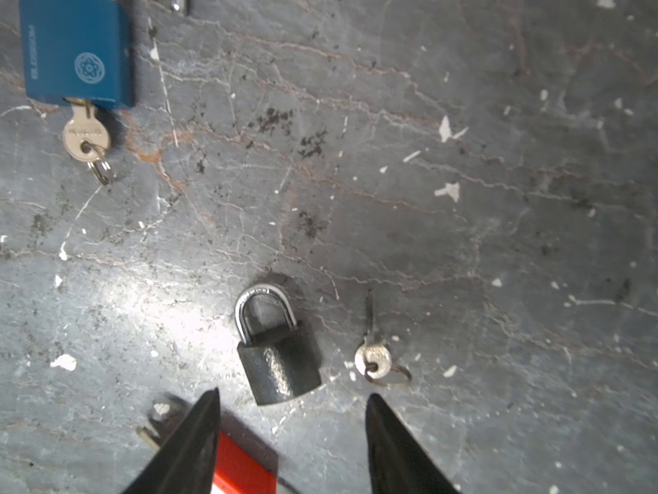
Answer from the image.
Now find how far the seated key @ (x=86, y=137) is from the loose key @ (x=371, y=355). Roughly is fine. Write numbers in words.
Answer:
One hundred fifty-four millimetres
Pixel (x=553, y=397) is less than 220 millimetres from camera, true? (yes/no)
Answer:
Yes
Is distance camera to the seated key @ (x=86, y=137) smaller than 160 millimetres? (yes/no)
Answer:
Yes
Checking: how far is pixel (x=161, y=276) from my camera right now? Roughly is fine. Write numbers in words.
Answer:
One hundred twenty-one millimetres
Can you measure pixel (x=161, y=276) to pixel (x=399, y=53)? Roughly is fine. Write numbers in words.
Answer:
One hundred thirty-nine millimetres
